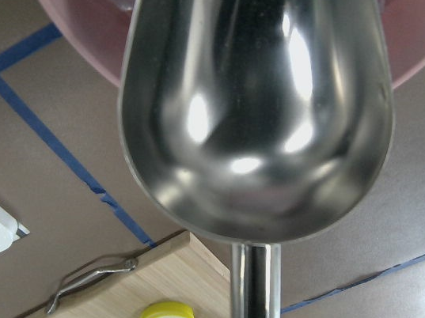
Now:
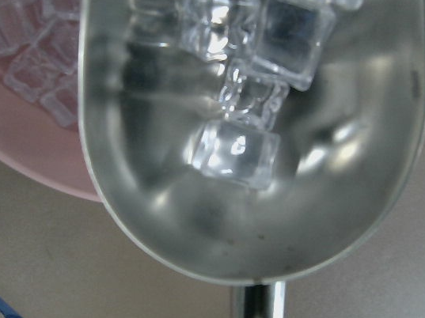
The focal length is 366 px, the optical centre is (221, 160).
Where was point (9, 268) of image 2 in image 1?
[100, 147]
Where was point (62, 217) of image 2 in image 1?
hidden
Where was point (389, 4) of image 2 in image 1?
out of view
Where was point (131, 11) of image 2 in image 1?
out of view
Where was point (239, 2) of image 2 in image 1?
out of view
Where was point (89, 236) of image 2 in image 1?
hidden
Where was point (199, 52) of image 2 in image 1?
out of view
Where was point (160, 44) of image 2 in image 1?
out of view
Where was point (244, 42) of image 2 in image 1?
out of view
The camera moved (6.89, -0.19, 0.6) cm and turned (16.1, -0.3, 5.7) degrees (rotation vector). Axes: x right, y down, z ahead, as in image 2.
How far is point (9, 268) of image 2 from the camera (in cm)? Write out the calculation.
Match in image 1: (100, 147)
Lens distortion: small
Without the rotation = (100, 147) rotated by (-16.1, 0.3, -5.7) degrees = (102, 264)
Shift in x = 102 − 9 = 93 px
Pixels from centre = 102 − 221 = -119 px
Depth = (focal length × move right − pixels from centre × move ahead) ÷ shift = (366 × 6.89 − (-119) × 0.6) ÷ 93 = (2521.74 − (-71.4)) ÷ 93 = 2593.14 ÷ 93 = 27.9 cm
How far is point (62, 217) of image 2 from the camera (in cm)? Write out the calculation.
Match in image 1: hidden, so can't triangulate
Estimated depth ≈ 27.0 cm
